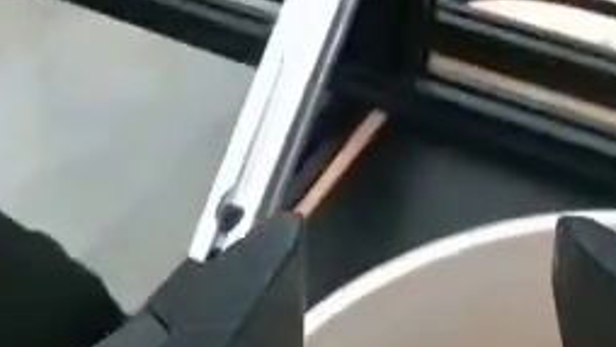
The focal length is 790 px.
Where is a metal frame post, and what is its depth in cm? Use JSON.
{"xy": [297, 66], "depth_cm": 27.7}
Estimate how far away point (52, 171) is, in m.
1.359
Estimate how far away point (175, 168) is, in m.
1.374
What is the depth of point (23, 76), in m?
1.568
